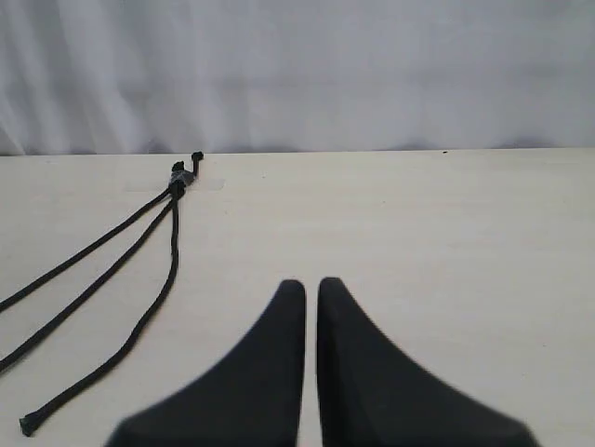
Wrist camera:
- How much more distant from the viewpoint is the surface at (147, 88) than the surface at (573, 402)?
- 0.393 m
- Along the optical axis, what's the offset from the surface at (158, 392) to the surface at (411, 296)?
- 0.077 m
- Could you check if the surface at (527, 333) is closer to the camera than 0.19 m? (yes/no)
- No
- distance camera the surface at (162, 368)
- 0.367 m
